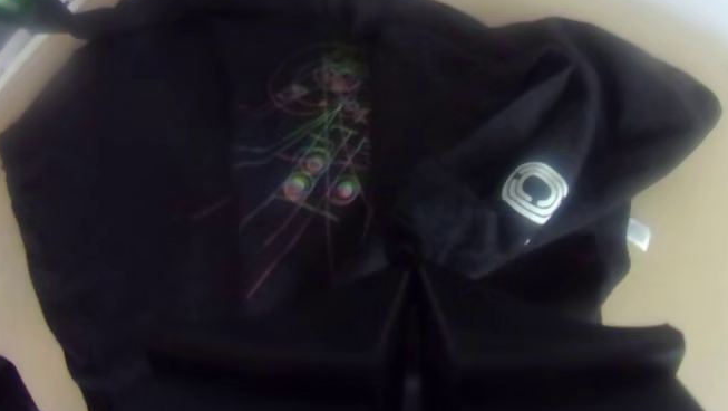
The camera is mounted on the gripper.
**Question:** Need depth of the spot at pixel (631, 113) from the camera.
Options: 3.8 inches | 2.4 inches | 5.9 inches
**Answer:** 5.9 inches

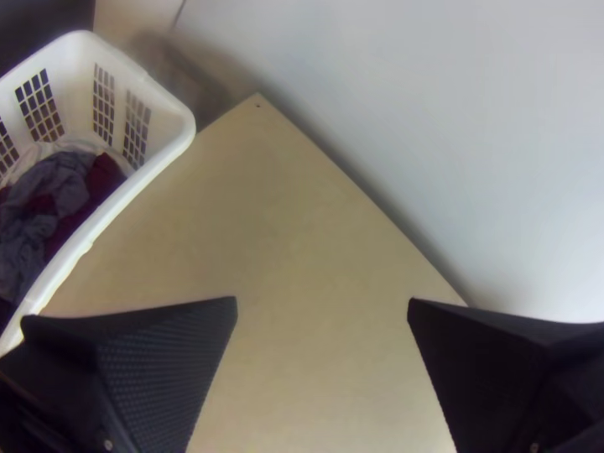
**Question:** Need depth of the spot at pixel (461, 335) from the camera.
Options: 5.4 inches | 2.7 inches | 7.6 inches | 3.8 inches
**Answer:** 2.7 inches

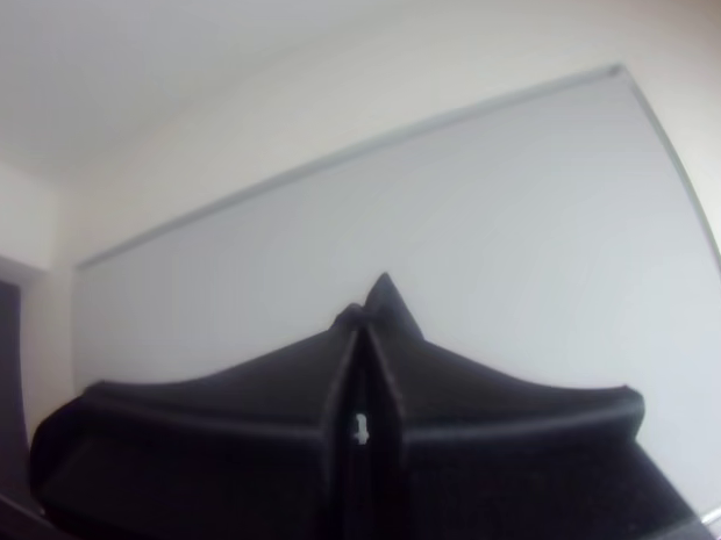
**Question:** Need depth of the spot at pixel (168, 110) from the camera.
Options: 21.0 inches | 9.8 inches | 44.7 inches | 95.5 inches
**Answer:** 44.7 inches

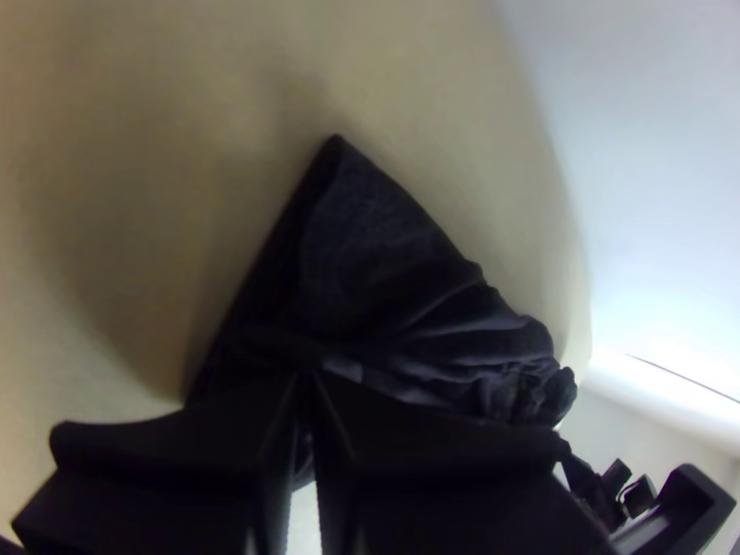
**Question:** Need depth of the shirt seen at (378, 257) from the camera.
Options: 4.6 inches | 7.2 inches
**Answer:** 7.2 inches

